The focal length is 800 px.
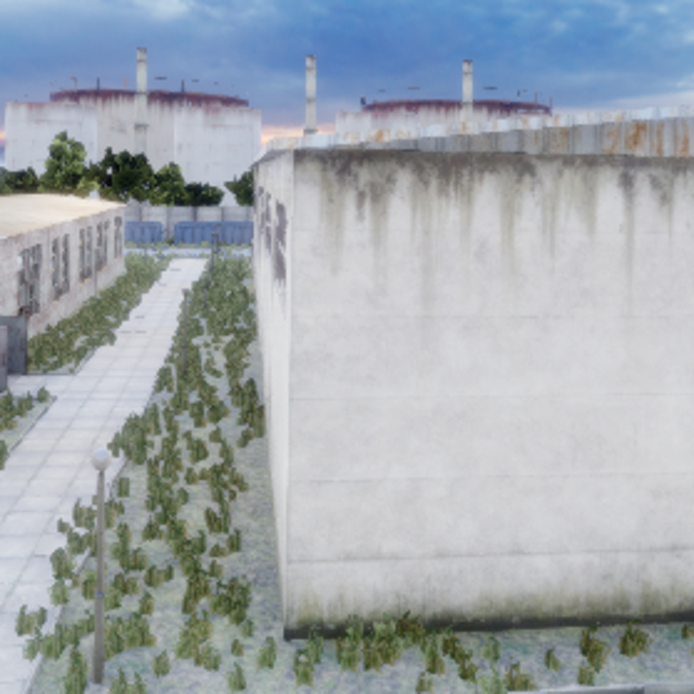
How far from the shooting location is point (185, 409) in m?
26.0

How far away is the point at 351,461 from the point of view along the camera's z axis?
13619 millimetres

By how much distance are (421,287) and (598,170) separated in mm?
3575

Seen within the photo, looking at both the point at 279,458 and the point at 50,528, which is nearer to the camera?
the point at 279,458

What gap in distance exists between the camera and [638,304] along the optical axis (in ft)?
44.9

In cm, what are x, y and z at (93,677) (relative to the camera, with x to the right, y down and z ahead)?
(-377, 473, 1291)

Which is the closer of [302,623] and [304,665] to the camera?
[304,665]

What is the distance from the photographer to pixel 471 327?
43.9 feet

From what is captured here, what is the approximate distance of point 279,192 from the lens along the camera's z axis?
17.0m

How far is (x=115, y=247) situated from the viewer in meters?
56.8

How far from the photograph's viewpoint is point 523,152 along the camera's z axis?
12.9 m

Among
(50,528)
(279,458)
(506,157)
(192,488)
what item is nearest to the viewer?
(506,157)

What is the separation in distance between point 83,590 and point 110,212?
41702mm

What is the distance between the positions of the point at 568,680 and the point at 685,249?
23.0 feet

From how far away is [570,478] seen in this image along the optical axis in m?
14.2

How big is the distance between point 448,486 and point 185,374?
56.3 ft

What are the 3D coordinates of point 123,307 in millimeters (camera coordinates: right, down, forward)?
(-11847, -2321, 42206)

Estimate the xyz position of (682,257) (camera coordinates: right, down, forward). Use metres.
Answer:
(5.71, -1.60, 13.62)

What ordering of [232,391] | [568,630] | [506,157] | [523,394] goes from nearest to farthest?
1. [506,157]
2. [523,394]
3. [568,630]
4. [232,391]

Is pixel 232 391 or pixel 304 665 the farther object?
pixel 232 391

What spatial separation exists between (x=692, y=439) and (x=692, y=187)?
431 centimetres

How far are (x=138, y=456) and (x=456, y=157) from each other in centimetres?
1265

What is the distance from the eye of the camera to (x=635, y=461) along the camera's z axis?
1428 centimetres
